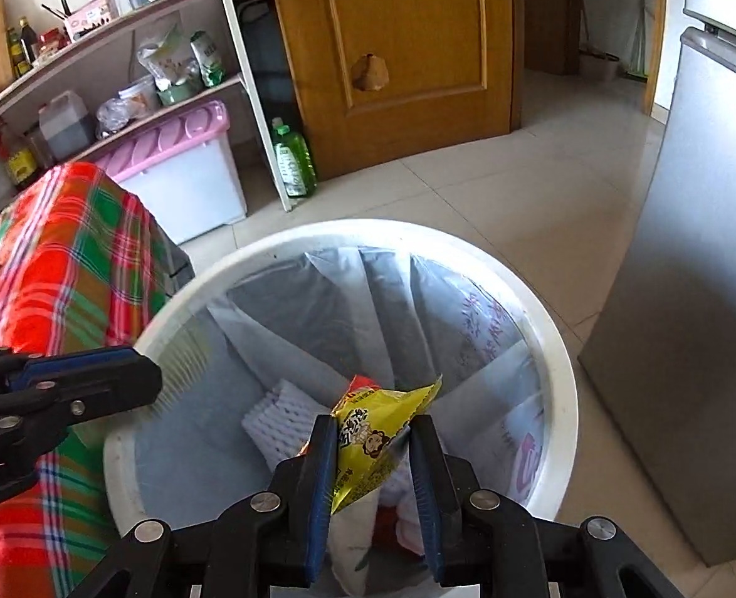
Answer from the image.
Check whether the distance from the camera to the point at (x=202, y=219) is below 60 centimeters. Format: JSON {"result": false}
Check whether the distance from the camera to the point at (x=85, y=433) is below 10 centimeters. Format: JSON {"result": false}
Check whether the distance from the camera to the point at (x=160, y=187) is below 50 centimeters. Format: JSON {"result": false}
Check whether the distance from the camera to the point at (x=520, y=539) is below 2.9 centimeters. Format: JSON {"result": false}
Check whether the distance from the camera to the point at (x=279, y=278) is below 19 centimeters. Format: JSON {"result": false}
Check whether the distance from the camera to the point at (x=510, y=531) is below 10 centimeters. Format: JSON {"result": true}
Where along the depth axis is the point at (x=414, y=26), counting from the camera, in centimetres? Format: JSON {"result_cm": 95.2}
